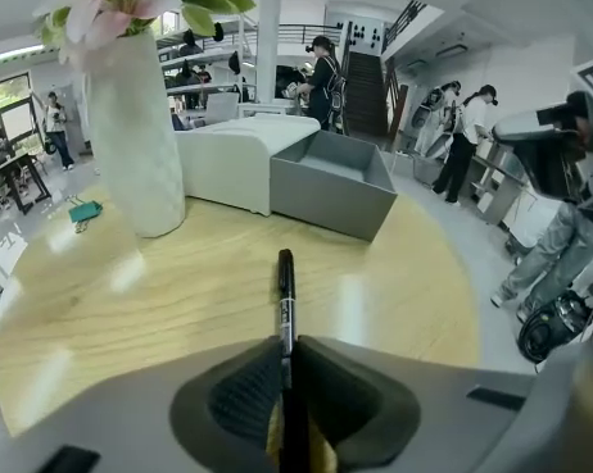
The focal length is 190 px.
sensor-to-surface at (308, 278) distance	15.0 centimeters.
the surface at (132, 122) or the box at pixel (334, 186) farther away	The box at pixel (334, 186).
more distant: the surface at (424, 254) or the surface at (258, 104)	The surface at (258, 104).
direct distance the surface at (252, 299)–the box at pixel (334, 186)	11.8 centimeters.
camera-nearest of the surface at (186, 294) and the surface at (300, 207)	The surface at (186, 294).
